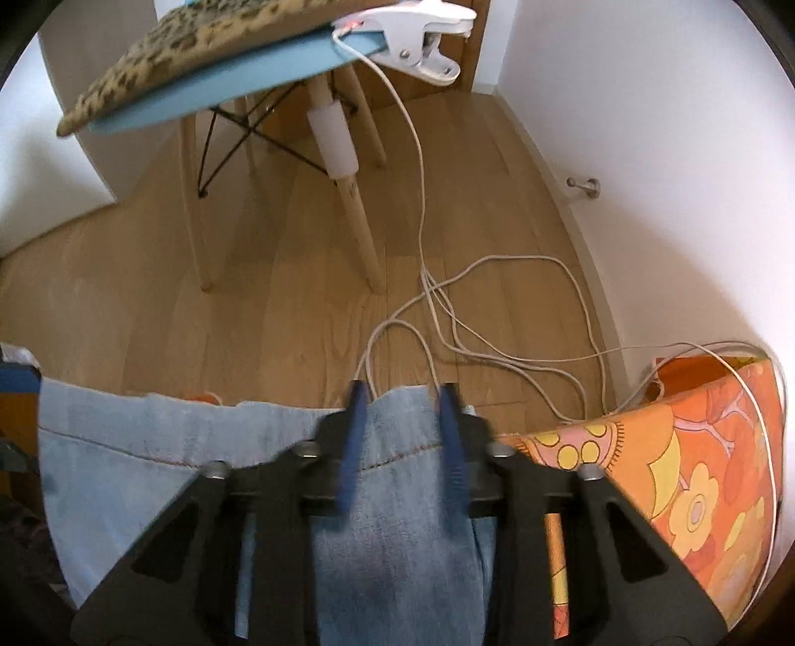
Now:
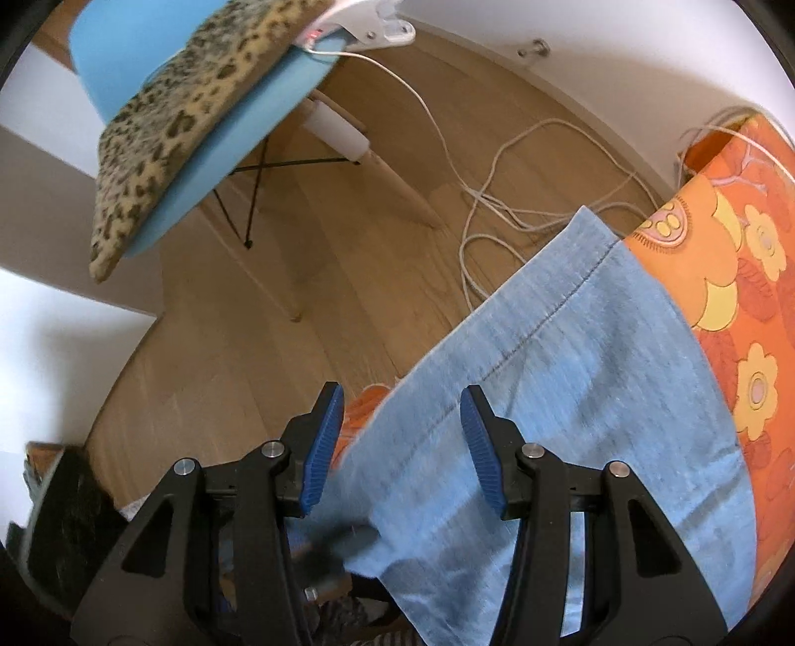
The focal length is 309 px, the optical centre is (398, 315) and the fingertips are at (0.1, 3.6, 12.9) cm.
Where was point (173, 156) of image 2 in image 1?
[160, 66]
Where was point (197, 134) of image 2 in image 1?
[189, 58]
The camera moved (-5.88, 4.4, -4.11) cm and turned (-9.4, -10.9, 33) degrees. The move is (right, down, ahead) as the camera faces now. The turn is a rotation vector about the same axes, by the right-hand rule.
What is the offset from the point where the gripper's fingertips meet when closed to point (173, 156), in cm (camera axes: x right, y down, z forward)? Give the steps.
Match in image 1: (160, 66)
Lens distortion: too large to triangulate
Depth by eye ≈ 18.2 cm
Right of the camera ≈ -19.0 cm
Down from the camera ≈ -13.5 cm
Offset = (right, down, depth) - fingertips = (-19.0, -13.5, 18.2) - (0.1, 3.6, 12.9) = (-19.1, -17.1, 5.3) cm
Between the fingers? no
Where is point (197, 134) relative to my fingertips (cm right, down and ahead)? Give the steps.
Match in image 1: (189, 58)
Lens distortion: too large to triangulate
Depth by eye ≈ 18.1 cm
Right of the camera ≈ -16.7 cm
Down from the camera ≈ -15.0 cm
Offset = (right, down, depth) - fingertips = (-16.7, -15.0, 18.1) - (0.1, 3.6, 12.9) = (-16.8, -18.6, 5.2) cm
Between the fingers? no
